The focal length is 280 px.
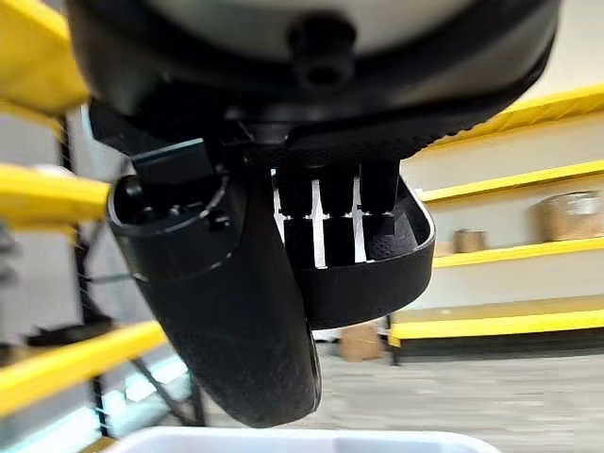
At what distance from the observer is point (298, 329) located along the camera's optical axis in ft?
0.285

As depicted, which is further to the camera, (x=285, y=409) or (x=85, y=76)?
(x=285, y=409)

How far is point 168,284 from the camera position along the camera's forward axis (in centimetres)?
6.7

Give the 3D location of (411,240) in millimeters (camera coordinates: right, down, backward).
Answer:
(42, 2, -108)

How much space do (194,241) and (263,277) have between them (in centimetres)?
2.0

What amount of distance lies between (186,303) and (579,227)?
5.887ft

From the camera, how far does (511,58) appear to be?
0.049 m

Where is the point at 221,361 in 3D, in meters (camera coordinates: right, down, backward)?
(-0.022, 0.036, -0.081)

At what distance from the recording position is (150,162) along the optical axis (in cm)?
6.4

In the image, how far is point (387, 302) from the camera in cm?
10.0

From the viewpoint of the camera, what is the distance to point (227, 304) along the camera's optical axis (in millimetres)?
72

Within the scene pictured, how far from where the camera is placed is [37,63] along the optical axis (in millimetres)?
696

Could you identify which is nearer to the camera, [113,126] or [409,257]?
[113,126]

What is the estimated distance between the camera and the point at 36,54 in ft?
2.195

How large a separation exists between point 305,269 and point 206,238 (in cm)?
4.0

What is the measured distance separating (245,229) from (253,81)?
0.032m

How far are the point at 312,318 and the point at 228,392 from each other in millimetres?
35

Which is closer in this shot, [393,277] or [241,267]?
[241,267]

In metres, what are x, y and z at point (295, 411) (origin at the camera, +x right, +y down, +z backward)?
(-0.001, 0.063, -0.100)

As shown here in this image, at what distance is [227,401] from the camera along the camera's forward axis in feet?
0.295
